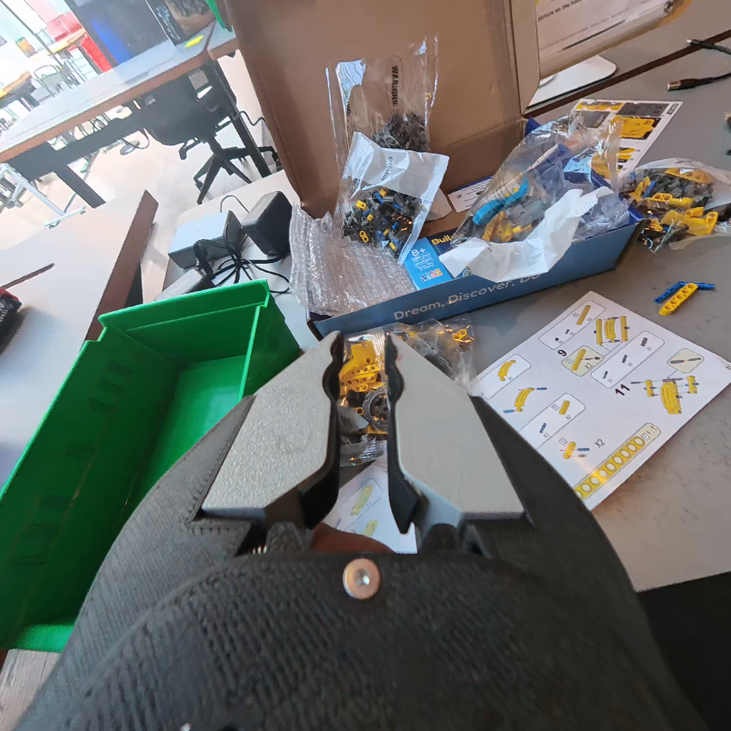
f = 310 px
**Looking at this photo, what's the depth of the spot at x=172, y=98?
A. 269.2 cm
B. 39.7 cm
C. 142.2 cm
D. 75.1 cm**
C.

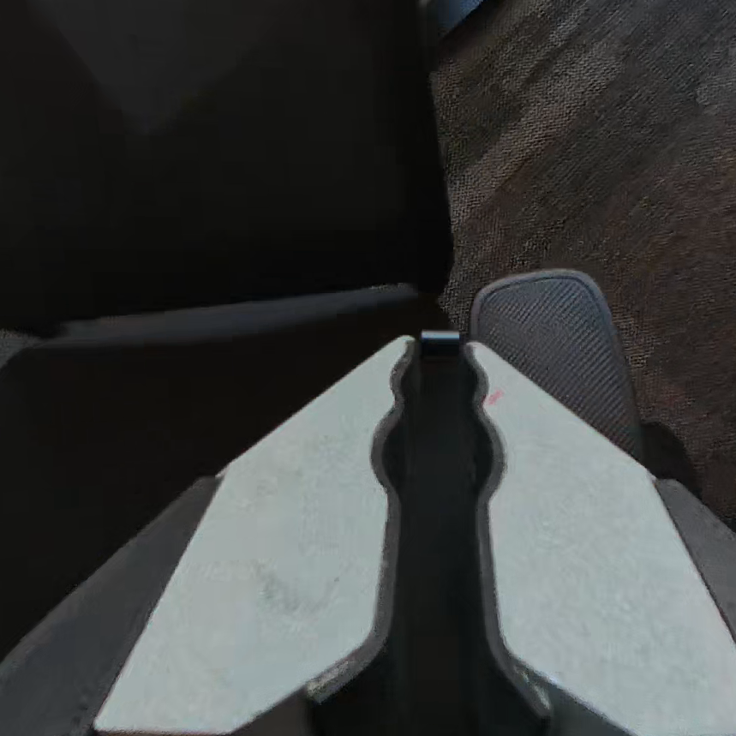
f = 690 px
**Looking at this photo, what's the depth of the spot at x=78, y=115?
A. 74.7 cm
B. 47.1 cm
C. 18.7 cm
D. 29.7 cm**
B.

